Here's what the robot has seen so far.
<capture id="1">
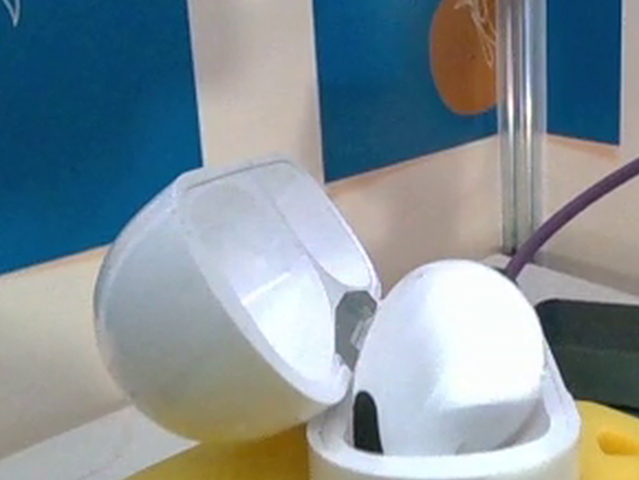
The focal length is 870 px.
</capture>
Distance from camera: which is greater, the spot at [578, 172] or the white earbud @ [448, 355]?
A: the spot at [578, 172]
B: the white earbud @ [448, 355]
A
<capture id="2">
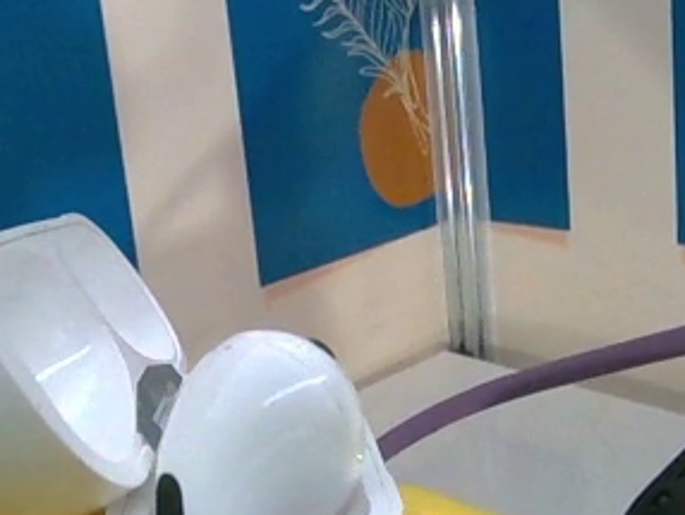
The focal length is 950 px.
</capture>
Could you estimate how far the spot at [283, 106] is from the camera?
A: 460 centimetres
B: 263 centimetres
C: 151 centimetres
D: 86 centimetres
D
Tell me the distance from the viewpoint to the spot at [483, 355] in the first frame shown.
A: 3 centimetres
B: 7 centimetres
B
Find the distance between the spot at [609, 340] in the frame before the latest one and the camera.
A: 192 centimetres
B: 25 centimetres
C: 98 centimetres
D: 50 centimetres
B
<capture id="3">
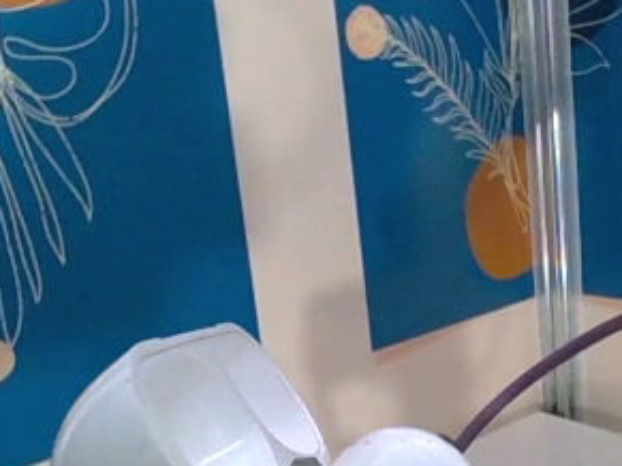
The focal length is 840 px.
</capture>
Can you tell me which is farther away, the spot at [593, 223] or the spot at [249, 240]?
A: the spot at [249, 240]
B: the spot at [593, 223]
B
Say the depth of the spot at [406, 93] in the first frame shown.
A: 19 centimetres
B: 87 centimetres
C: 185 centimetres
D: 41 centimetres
B
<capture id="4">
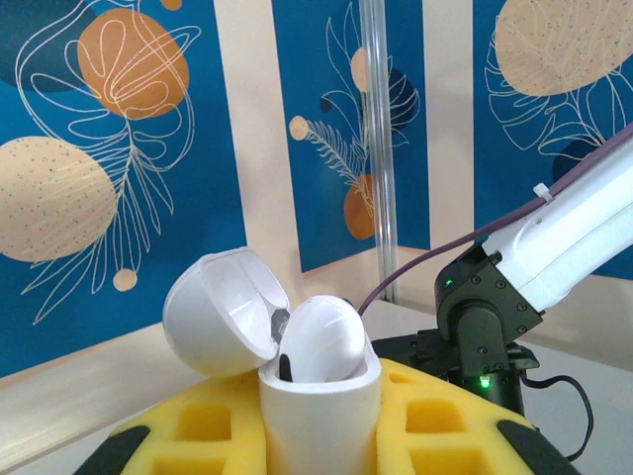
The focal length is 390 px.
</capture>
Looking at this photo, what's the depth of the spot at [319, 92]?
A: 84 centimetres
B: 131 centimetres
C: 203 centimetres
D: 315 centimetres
A
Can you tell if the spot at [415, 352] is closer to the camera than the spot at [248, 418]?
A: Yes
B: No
B
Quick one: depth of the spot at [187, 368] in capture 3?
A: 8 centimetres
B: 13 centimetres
A
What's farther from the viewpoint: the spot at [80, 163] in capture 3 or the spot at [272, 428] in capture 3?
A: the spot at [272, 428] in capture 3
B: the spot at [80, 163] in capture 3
B
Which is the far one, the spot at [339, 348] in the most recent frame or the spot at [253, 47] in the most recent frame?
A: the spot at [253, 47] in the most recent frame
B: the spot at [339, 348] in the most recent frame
A
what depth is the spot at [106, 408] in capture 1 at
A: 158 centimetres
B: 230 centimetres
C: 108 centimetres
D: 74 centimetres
D
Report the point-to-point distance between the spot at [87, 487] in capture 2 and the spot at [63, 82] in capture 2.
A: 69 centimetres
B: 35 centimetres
A
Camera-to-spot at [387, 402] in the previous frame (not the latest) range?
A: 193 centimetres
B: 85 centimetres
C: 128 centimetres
B
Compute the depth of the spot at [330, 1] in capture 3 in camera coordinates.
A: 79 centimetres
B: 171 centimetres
A
